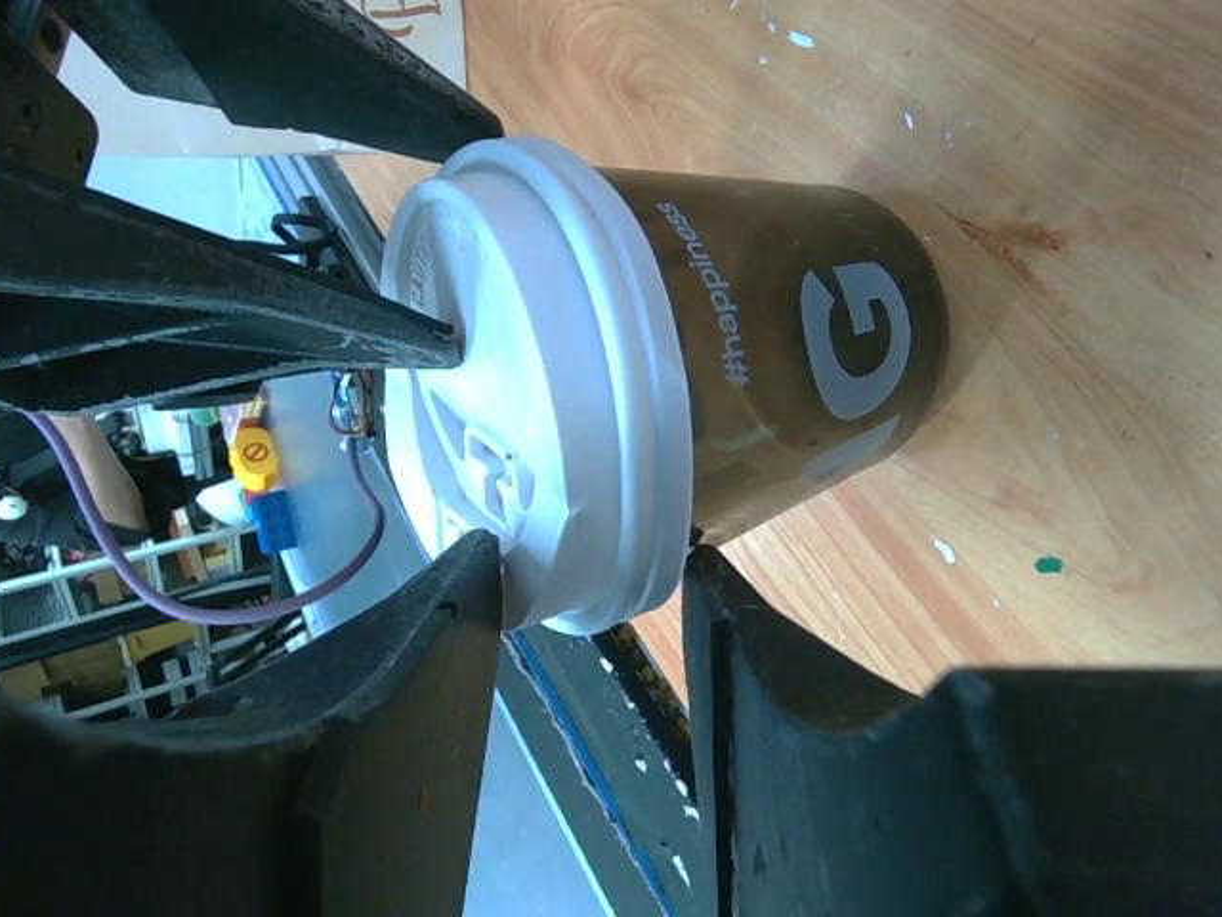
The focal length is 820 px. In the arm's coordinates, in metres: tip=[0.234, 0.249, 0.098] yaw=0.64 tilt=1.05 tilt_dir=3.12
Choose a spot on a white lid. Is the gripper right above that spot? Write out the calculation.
White lid: at (535, 434)
Spot straight below the gripper: (896, 461)
Offset right in the picture: about 0.014 m (as if seen from straight overhead; perspective puts the point's pixel left of the landing spot)
Offset up in the picture: about 0.029 m
Picture right, in the arm's axes = (cos(yaw), sin(yaw)) = (cos(0.64), sin(0.64)) = (0.802, 0.597)
Picture up, in the arm's axes = (-sin(yaw), cos(yaw)) = (-0.597, 0.802)
Move = offset right * picture right + offset up * picture up = 0.014 * (0.802, 0.597) + 0.029 * (-0.597, 0.802) = (-0.006, 0.032) m
Goal = tip + move = (0.234, 0.249) + (-0.006, 0.032) = (0.228, 0.281) m
Length of the move = sqrt((-0.006)^2 + 0.032^2) = 0.033 m
Lined up (within 0.02 m)? 0.033 >= 0.02, so no
